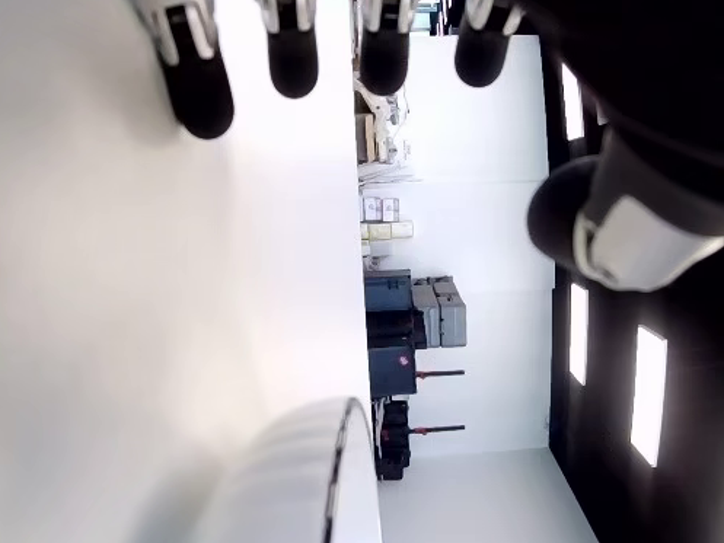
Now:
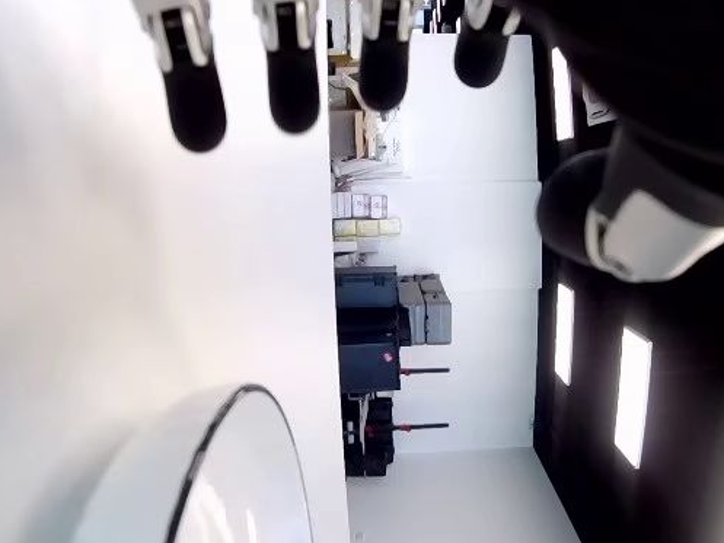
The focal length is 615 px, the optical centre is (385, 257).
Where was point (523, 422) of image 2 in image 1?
[538, 423]
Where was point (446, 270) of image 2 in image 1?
[458, 272]
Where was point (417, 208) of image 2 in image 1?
[429, 211]
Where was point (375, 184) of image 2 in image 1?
[386, 187]
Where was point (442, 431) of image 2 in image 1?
[458, 434]
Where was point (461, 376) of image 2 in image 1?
[476, 378]
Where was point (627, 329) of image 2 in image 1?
[642, 328]
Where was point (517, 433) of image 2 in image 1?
[533, 434]
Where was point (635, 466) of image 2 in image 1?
[652, 464]
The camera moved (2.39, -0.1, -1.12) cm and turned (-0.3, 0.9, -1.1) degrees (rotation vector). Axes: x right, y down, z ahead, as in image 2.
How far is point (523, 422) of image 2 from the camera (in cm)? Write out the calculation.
Same point in image 1: (538, 423)
Lens distortion: too large to triangulate
Depth ≈ 458.0 cm
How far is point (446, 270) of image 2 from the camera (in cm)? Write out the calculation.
Same point in image 1: (458, 272)
Lens distortion: small
Without the rotation = (458, 272) rotated by (0.3, -0.9, 1.1) degrees = (448, 270)
Shift in x = 448 - 446 = 2 px, too small to triangulate
Depth ≈ 458.2 cm
